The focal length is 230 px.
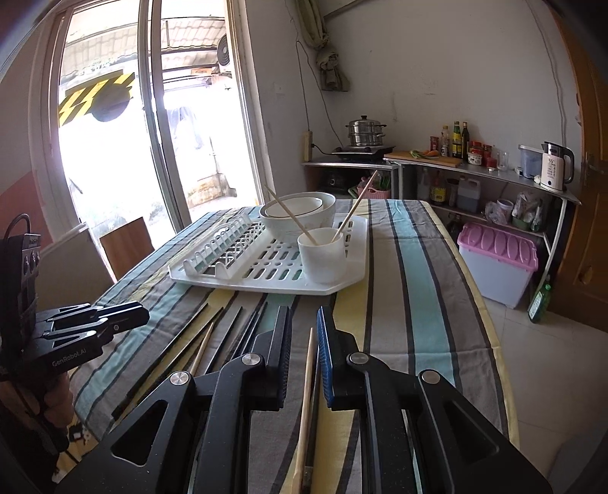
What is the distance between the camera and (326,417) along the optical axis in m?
0.178

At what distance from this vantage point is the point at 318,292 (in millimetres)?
315

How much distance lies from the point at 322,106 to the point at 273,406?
6.398 ft

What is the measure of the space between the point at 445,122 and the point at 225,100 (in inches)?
104.88

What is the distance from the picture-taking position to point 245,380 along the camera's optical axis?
0.068m

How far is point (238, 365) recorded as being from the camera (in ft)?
0.240

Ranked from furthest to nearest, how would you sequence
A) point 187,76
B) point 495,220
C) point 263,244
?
point 187,76
point 495,220
point 263,244

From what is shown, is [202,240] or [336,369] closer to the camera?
[336,369]

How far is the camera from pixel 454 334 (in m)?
0.228

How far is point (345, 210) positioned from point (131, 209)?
120.1cm

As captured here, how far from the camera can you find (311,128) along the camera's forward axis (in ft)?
5.201

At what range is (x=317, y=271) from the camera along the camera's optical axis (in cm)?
33.2

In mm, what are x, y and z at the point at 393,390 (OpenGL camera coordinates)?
(28, -42, -60)

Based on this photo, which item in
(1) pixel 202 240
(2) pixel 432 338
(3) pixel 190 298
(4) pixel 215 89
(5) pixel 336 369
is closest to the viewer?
(5) pixel 336 369

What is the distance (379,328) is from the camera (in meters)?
0.265

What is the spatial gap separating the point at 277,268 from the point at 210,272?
13.5 centimetres

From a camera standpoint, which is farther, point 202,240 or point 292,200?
point 202,240

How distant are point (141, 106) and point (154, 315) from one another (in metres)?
1.280

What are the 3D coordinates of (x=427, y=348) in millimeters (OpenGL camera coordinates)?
(141, -105, -223)

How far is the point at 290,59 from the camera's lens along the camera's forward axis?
1249mm

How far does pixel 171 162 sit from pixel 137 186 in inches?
9.72

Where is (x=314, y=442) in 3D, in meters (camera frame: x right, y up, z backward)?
(0.011, -0.164, -0.157)

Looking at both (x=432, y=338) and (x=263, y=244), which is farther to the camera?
(x=263, y=244)
